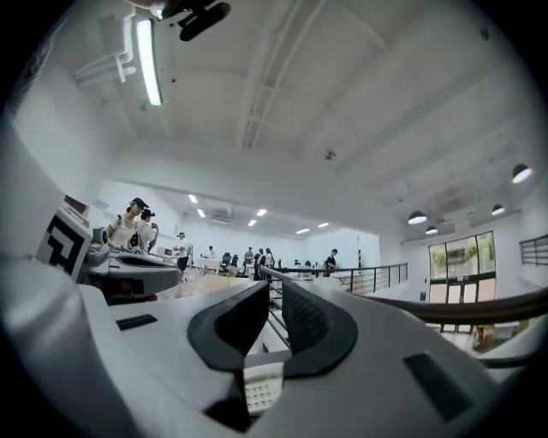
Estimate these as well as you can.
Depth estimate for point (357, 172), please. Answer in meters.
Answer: 3.306
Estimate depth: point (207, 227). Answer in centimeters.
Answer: 558.9
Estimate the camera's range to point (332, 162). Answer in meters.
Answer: 3.133
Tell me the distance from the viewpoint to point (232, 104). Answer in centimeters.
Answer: 168.4
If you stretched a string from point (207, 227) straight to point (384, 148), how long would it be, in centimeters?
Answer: 695.7
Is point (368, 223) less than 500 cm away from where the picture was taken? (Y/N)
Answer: Y.
